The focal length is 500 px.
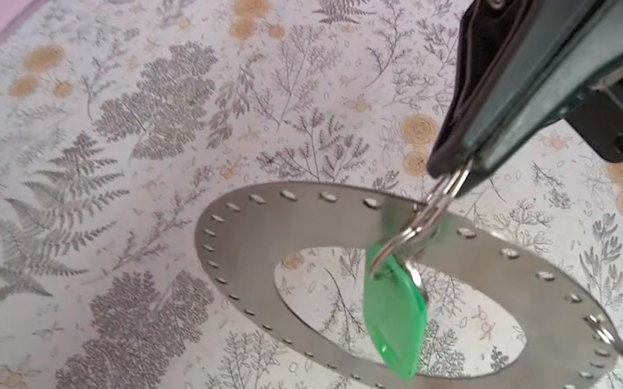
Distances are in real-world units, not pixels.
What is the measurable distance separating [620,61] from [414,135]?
391 millimetres

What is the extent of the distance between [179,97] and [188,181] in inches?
4.15

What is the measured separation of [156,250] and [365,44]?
0.30 metres

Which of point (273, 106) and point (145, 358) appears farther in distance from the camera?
point (273, 106)

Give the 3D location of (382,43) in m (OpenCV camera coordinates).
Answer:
(0.083, -0.163, 0.562)

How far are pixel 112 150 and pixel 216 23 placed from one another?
18.8 cm

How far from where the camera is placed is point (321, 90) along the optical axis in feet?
1.74

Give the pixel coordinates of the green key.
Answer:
[394,315]

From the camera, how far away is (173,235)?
1.499ft

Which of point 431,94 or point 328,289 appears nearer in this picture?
point 328,289

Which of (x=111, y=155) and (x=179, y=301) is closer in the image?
(x=179, y=301)

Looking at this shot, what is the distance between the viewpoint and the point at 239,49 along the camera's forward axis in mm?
578

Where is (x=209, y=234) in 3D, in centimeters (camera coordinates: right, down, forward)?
(-2.9, 1.1, 15.9)

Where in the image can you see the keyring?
[264,231]

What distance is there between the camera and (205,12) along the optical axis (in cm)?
61.8

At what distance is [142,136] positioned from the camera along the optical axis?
520 millimetres

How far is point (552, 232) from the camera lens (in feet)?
1.35

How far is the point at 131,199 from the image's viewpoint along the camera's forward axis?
0.48 meters

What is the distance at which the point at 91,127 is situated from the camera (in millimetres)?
533
